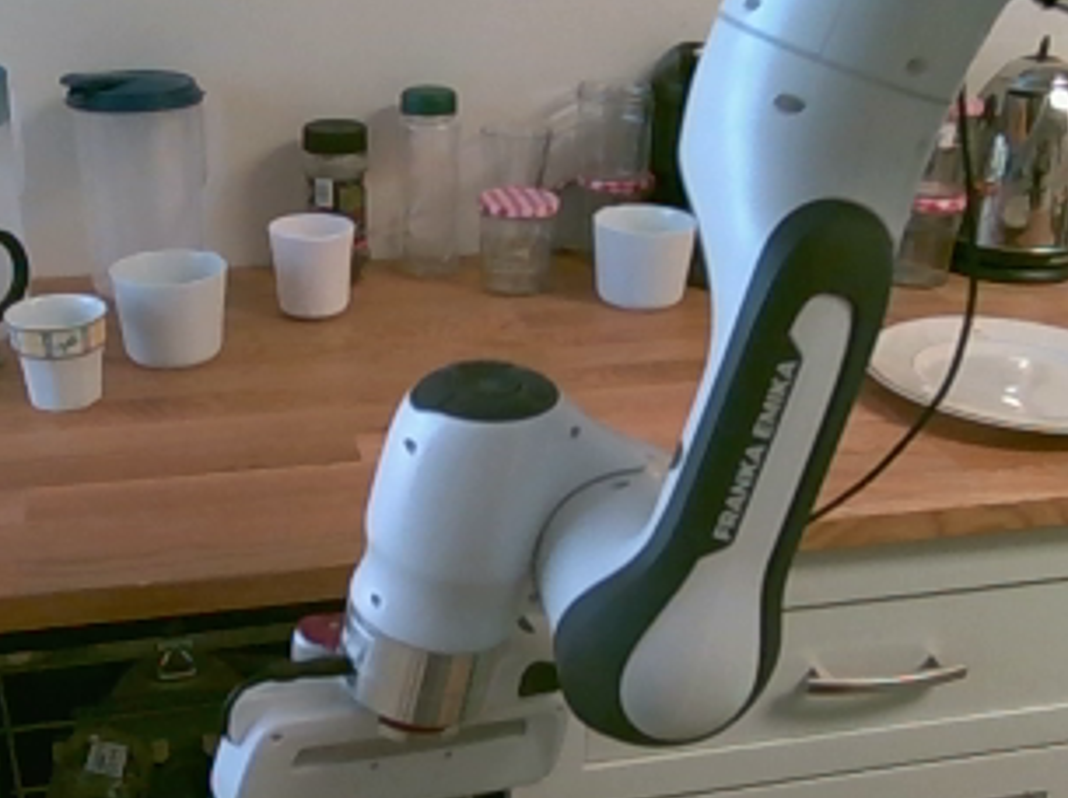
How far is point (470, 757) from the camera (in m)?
0.773
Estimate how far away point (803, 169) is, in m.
0.562
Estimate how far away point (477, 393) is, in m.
0.664
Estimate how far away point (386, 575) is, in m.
0.696
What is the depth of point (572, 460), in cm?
67.3
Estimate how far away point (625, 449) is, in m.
0.687
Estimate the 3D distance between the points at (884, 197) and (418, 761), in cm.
38.0
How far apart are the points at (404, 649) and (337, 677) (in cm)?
4.6
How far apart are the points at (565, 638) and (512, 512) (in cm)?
8.2
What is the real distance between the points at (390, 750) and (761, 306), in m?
0.326
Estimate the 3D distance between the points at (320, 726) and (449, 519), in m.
0.135
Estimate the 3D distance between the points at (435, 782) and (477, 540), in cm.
17.6
